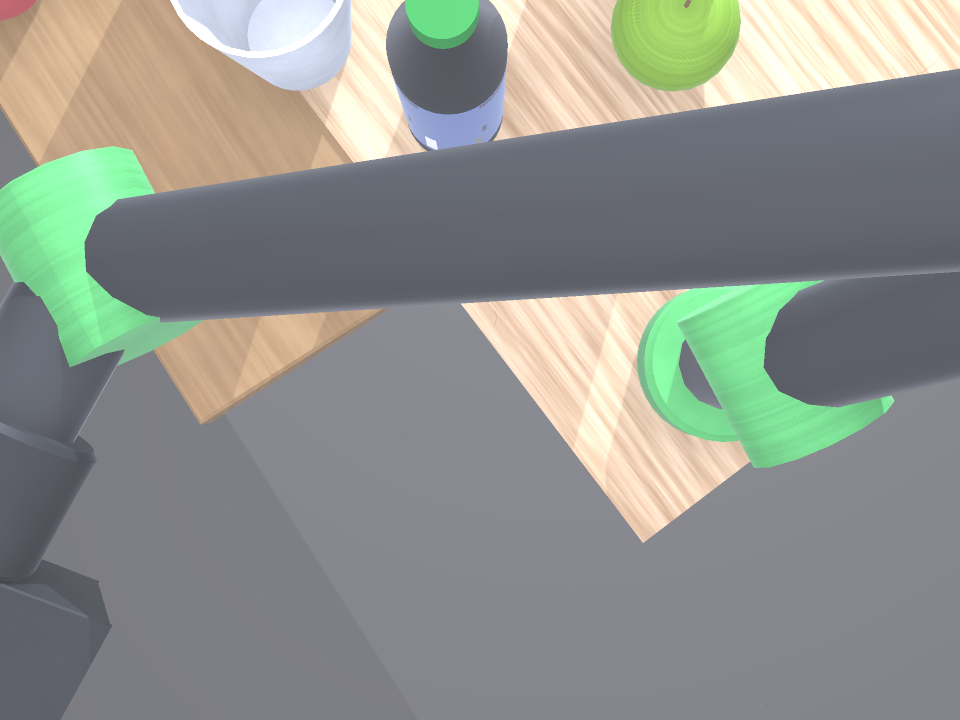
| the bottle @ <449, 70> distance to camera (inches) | 18 |
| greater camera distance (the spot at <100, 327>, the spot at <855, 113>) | spot at <100, 327> |
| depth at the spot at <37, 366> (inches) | 16 |
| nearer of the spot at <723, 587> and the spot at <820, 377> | spot at <820, 377> |
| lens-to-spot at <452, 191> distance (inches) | 12 |
